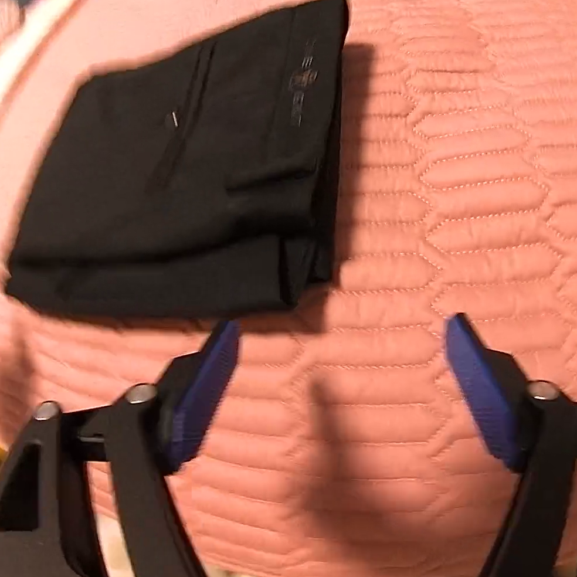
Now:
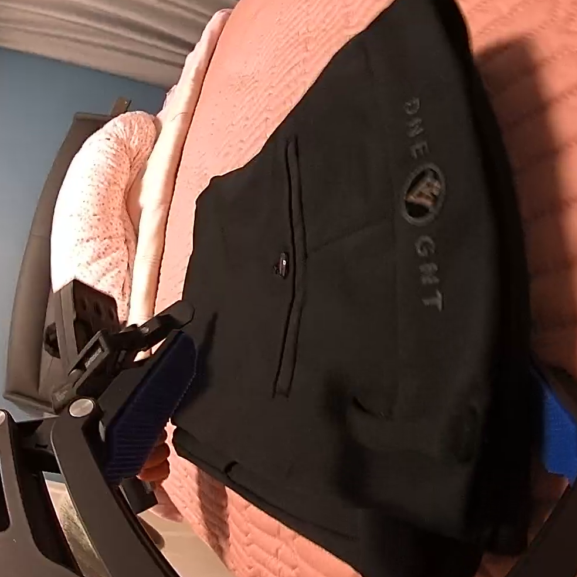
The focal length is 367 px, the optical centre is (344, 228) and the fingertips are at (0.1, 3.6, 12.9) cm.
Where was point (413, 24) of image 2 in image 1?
[327, 12]
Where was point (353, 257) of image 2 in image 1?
[241, 107]
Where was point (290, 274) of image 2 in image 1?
[181, 122]
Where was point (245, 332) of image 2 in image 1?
[120, 163]
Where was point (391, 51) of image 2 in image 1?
[308, 18]
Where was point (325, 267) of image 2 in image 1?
[215, 115]
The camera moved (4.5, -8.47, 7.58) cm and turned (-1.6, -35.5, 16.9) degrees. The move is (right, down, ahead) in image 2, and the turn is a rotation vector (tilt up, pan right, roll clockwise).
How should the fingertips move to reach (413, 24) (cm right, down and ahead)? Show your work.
Same point in image 1: (327, 12)
Lens distortion: too large to triangulate
Depth ≈ 11.2 cm
Right of the camera ≈ 2.4 cm
Down from the camera ≈ -7.1 cm
Offset = (right, down, depth) - fingertips = (2.4, -7.1, 11.2) - (0.1, 3.6, 12.9) = (2.3, -10.7, -1.7) cm
Is that point where the fingertips would close? no
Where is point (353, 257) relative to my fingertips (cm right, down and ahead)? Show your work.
Same point in image 1: (241, 107)
Lens distortion: small
Corrected for the turn = (241, 107) rotated by (1.6, 35.5, -16.9) degrees = (439, 97)
Shift in y = 97 - 257 = -160 px
Pixels from centre = 97 - 228 = -131 px
Depth = (focal length × move down - pixels from centre × move ahead) / shift = (367 × (-8.47) - (-131) × 7.58) / (-160) = (-3108.49 - (-992.98)) / (-160) = -2115.51 / (-160) = 13.2 cm
Right of the camera = (x - centre x) × depth / focal length = (353 - 344) × 13.2 / 367 = 0.3 cm
Down from the camera = (y - centre y) × depth / focal length = (257 - 228) × 13.2 / 367 = 1.0 cm
Offset = (right, down, depth) - fingertips = (0.3, 1.0, 13.2) - (0.1, 3.6, 12.9) = (0.2, -2.6, 0.3) cm
Is that point where the fingertips would close? no
